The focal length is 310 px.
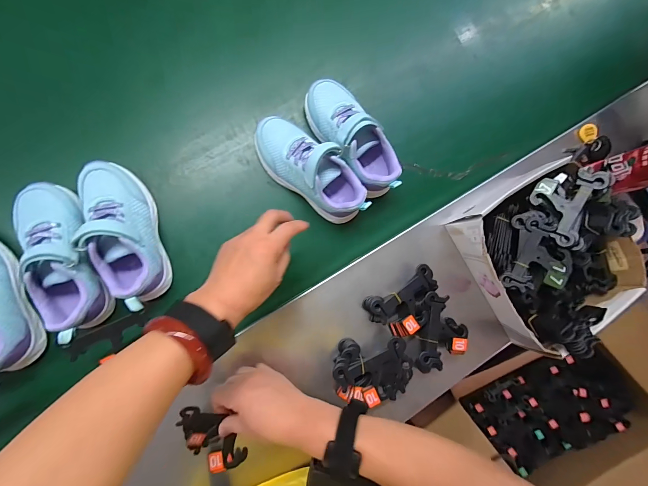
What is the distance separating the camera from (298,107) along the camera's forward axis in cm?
48.4

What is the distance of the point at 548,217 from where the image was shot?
0.432 metres

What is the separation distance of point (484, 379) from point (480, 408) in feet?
0.346

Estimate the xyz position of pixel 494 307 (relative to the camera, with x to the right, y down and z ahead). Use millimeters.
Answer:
(260, 100, 468)

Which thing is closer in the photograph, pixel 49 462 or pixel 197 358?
pixel 49 462

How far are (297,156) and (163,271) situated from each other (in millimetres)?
241

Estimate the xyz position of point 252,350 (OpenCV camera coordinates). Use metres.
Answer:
(-0.109, 0.165, 0.468)

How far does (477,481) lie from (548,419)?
2.817 ft

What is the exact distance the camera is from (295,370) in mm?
480

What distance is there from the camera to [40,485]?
0.165m

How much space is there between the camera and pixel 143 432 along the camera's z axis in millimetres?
218

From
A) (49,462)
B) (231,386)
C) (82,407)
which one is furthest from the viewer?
(231,386)

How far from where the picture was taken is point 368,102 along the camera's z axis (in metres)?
0.512

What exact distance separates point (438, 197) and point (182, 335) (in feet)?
1.388

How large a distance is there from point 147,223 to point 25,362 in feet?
0.739

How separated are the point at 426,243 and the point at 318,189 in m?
0.212

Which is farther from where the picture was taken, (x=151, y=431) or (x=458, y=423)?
(x=458, y=423)

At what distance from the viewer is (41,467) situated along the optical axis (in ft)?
0.557

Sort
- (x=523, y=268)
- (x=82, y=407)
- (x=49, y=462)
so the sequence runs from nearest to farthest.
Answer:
(x=49, y=462) → (x=82, y=407) → (x=523, y=268)

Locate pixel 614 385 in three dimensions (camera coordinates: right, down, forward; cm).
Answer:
(80.3, 39.4, 84.5)

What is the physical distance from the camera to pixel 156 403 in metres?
0.227

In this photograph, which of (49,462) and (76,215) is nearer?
(49,462)

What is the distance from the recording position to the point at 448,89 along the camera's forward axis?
0.530 metres
